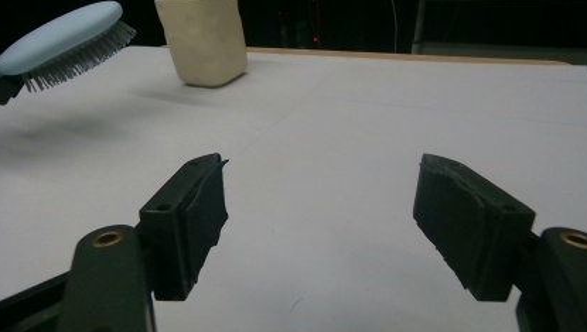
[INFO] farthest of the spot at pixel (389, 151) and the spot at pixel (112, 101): the spot at pixel (112, 101)
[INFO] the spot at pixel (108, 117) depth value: 36 cm
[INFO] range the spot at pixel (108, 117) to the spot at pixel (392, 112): 32 cm
